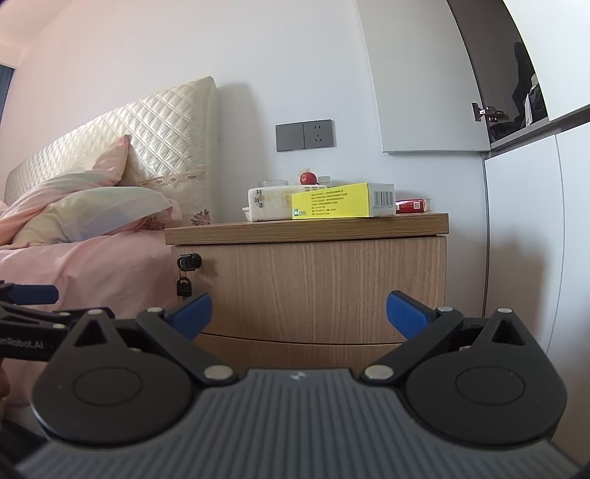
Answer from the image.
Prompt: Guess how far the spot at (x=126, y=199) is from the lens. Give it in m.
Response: 0.503 m.

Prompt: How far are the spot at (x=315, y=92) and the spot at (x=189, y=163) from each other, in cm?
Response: 43.3 cm.

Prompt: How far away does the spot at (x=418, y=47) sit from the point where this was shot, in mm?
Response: 669 mm.

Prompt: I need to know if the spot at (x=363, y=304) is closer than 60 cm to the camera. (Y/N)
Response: Y.

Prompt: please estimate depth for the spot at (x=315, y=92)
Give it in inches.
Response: 30.3 in.

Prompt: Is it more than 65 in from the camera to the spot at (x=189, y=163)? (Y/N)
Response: N.

